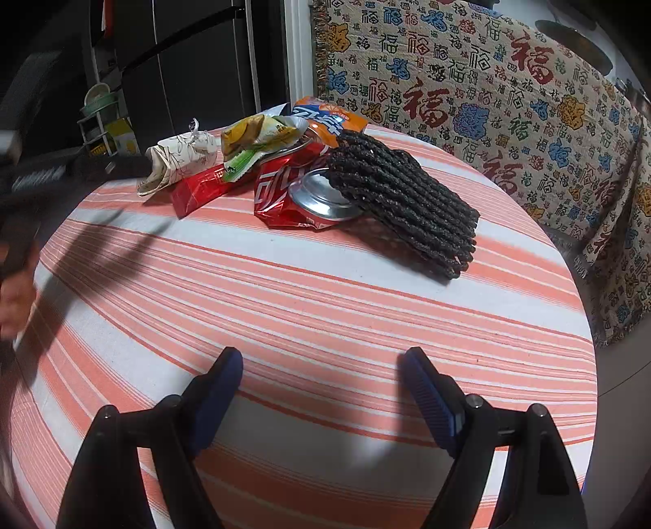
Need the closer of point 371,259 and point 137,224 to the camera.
point 371,259
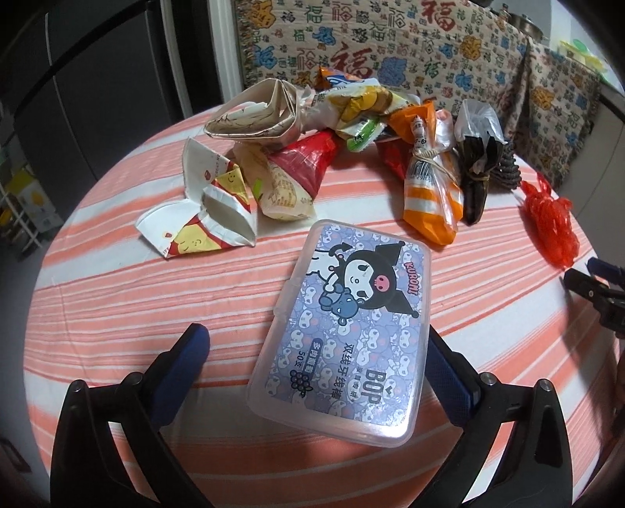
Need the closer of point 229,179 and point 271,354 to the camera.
point 271,354
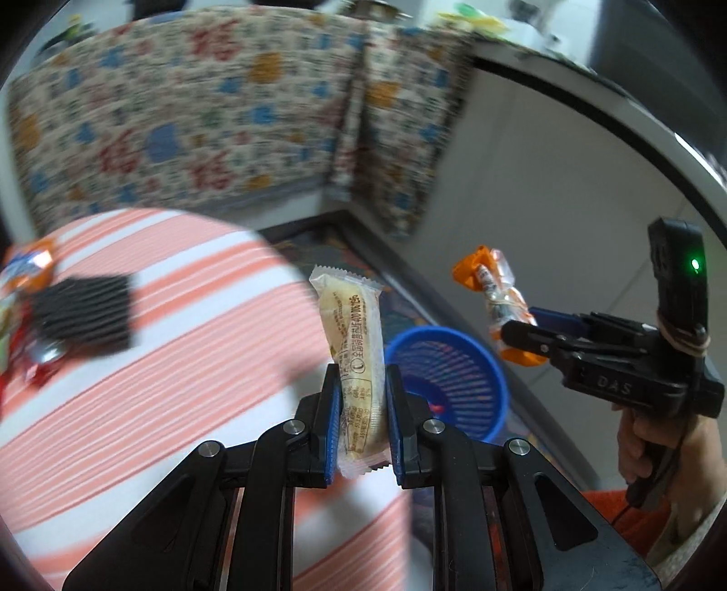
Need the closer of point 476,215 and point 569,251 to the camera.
point 569,251
